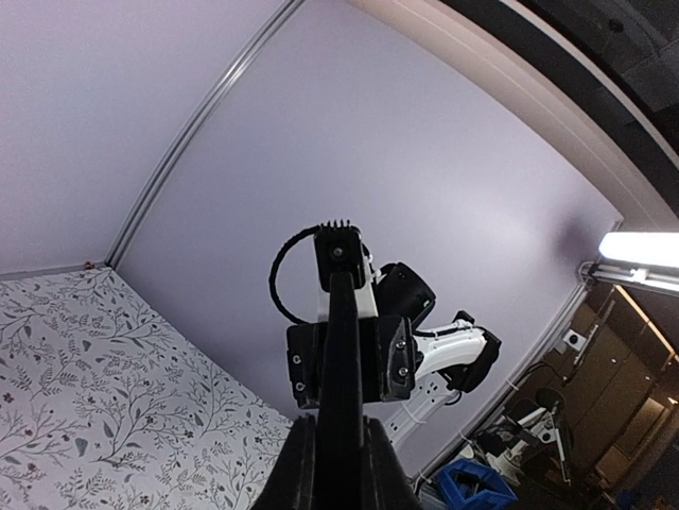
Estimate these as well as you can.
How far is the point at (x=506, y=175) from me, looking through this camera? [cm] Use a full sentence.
The distance from the camera to the point at (x=506, y=175) is 79.0 centimetres.
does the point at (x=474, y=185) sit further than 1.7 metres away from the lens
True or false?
false
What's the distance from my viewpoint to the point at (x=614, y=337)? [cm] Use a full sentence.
The point at (x=614, y=337) lies at roughly 314.0 centimetres from the camera.
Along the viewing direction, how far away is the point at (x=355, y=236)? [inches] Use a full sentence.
In camera coordinates, the point at (x=355, y=236) has a depth of 10.9 inches.
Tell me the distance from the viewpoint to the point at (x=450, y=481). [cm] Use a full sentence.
The distance from the camera to the point at (x=450, y=481) is 84.0 centimetres.
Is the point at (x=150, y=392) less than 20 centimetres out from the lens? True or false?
false
